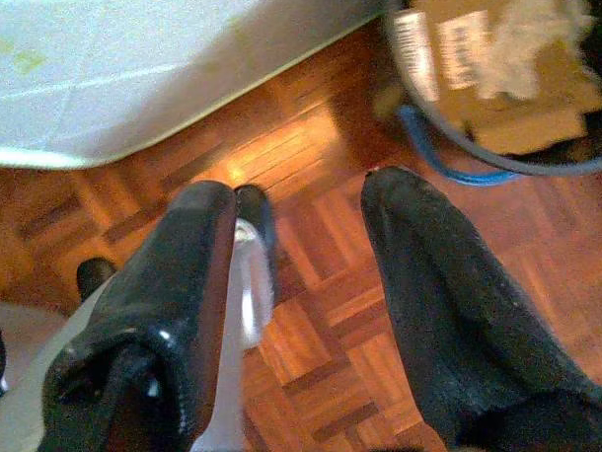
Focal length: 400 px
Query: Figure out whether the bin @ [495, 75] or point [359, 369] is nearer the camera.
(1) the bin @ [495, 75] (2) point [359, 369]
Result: (1)
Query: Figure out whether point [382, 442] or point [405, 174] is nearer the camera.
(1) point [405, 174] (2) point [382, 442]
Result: (1)
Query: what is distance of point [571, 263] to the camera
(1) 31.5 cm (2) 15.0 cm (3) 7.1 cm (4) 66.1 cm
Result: (4)
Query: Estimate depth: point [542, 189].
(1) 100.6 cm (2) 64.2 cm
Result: (2)
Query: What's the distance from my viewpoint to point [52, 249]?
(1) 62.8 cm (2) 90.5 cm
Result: (1)
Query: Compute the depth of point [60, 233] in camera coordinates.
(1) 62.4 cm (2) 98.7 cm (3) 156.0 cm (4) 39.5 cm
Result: (1)
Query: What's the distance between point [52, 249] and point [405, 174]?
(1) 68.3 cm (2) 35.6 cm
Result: (1)
